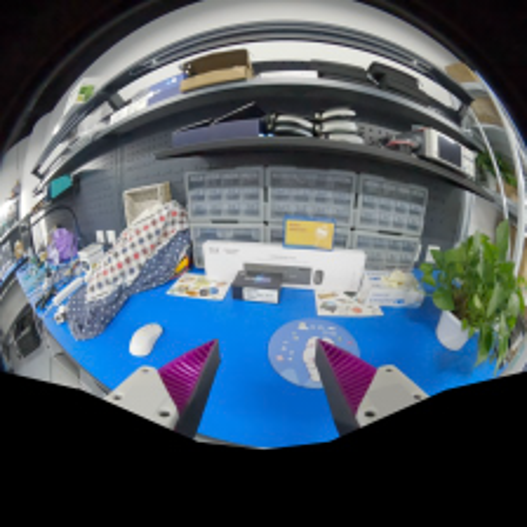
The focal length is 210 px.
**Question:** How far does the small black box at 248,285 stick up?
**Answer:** Its top is 5.3 cm up.

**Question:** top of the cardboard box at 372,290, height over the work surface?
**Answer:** Its top is 7.1 cm up.

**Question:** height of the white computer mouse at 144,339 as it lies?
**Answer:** It's 2.8 cm tall.

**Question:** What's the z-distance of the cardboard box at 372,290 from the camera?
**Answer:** The cardboard box at 372,290 sits about 54.6 cm away.

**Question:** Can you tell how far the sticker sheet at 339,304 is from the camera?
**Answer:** It's roughly 58.6 cm from the lens.

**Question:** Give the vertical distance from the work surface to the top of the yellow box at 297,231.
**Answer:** It reaches 22.1 cm.

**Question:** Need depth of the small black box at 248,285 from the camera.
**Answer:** Looks like 59.9 cm.

